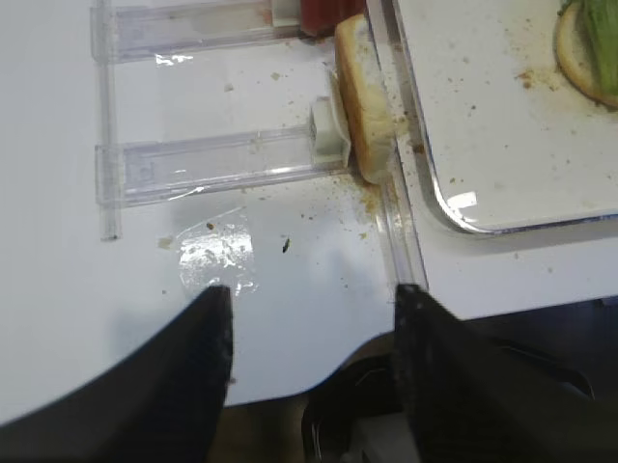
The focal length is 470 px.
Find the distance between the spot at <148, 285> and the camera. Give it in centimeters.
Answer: 27.9
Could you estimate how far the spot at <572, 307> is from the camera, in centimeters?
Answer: 28.9
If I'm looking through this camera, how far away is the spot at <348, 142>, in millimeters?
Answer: 255
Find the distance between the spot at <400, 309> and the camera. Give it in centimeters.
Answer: 11.1
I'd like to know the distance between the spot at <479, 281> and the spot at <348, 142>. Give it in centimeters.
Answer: 11.6
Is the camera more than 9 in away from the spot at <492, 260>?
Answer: yes
